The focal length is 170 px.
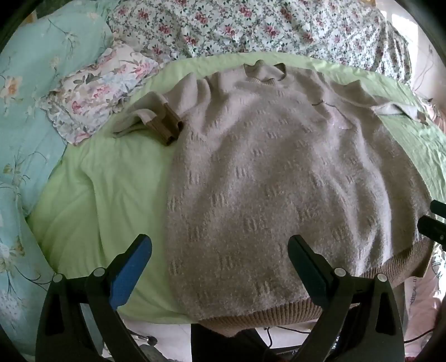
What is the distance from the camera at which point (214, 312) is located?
0.499 ft

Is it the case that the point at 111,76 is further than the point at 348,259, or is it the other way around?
the point at 111,76

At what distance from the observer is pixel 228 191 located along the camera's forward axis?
0.218 meters

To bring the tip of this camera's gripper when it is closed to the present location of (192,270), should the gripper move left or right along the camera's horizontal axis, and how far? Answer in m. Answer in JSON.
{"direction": "left", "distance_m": 0.030}

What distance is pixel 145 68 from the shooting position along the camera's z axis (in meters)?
0.449

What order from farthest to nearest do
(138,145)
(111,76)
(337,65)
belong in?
(337,65), (111,76), (138,145)

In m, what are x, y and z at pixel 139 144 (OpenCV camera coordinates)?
(-0.159, -0.082, 0.309)

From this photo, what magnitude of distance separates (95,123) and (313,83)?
0.618 meters

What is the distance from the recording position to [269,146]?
0.255m

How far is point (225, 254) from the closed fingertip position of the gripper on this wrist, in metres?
0.062

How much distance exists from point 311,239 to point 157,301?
192mm

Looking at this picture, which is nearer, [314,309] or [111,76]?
[314,309]

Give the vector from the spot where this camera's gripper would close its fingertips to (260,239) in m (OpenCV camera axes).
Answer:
(0.046, 0.024, 0.050)

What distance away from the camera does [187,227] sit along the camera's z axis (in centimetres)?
20.1

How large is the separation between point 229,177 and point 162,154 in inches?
5.11

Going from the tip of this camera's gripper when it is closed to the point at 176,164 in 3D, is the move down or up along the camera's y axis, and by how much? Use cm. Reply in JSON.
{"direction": "up", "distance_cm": 6.7}

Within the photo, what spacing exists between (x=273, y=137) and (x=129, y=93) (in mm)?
463

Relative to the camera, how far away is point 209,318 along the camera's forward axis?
0.506 feet

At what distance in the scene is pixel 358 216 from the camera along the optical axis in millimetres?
170

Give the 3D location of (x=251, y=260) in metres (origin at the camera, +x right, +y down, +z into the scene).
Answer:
(0.034, 0.079, 0.170)

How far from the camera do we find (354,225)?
6.54 inches

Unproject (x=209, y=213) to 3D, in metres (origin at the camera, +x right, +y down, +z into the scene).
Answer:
(-0.012, 0.033, 0.206)

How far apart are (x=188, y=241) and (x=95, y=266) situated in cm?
15.5

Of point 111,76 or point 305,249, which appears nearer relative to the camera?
point 305,249

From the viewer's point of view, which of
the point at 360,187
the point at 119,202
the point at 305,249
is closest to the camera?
the point at 305,249

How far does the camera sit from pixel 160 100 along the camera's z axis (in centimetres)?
29.8

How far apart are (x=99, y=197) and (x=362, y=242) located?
403 mm
